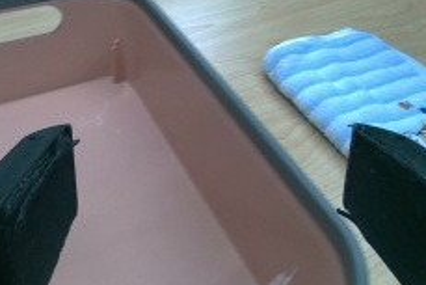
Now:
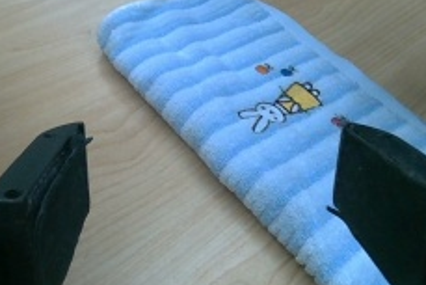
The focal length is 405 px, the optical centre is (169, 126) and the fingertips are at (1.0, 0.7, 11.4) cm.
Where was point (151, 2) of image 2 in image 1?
[309, 40]
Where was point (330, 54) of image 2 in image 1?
out of view
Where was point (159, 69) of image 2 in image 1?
[322, 95]
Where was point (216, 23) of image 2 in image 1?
[361, 63]
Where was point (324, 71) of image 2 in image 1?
out of view
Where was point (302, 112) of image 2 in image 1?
out of view
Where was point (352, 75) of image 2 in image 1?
out of view
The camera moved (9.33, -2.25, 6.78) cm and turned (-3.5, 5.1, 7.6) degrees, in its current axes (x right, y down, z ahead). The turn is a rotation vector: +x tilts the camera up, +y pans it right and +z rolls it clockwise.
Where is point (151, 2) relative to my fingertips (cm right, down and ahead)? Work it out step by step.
In image 1: (309, 40)
Lens distortion: small
With the camera's turn undone = (309, 40) rotated by (3.5, -5.1, -7.6) degrees = (258, 1)
Parallax in x = 258 - 151 = 107 px
Pixels from centre = 258 - 169 = 89 px
Depth = (focal length * move right - pixels from centre * move ahead) / parallax = (405 * 9.33 - 89 * 6.78) / 107 = (3778.65 - 603.42) / 107 = 3175.23 / 107 = 29.7 cm
Right of the camera = (x - centre x) * depth / focal length = (151 - 169) * 29.7 / 405 = -1.3 cm
Down from the camera = (y - centre y) * depth / focal length = (2 - 126) * 29.7 / 405 = -9.1 cm
Offset = (right, down, depth) - fingertips = (-1.3, -9.1, 29.7) - (1.0, 0.7, 11.4) = (-2.3, -9.8, 18.3) cm
Between the fingers? no
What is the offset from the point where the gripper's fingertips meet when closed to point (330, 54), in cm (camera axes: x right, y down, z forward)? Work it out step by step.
In image 1: out of view, so can't triangulate
Depth by eye ≈ 28.1 cm
Right of the camera = (x - centre x) * depth / focal length = (330 - 169) * 28.1 / 405 = 11.2 cm
Down from the camera = (y - centre y) * depth / focal length = (54 - 126) * 28.1 / 405 = -5.0 cm
Offset = (right, down, depth) - fingertips = (11.2, -5.0, 28.1) - (1.0, 0.7, 11.4) = (10.2, -5.7, 16.7) cm
Between the fingers? no
